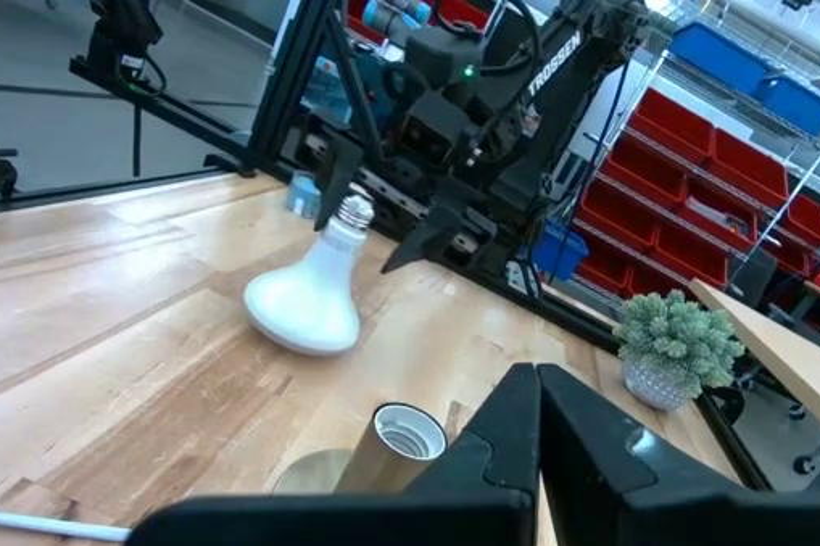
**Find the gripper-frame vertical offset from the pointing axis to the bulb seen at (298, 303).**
down 3.6 in

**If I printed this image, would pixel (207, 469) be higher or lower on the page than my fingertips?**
lower

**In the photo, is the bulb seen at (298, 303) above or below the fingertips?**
above

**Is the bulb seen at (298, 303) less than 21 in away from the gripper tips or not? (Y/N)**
Y

